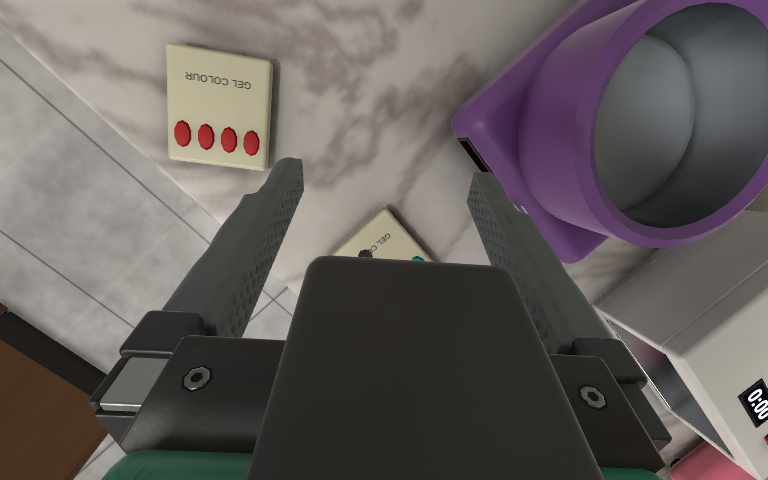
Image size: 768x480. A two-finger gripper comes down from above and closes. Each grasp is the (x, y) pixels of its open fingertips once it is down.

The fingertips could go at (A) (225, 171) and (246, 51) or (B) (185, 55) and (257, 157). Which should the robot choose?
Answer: A

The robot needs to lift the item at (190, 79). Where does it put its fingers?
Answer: [[158, 102], [284, 120]]

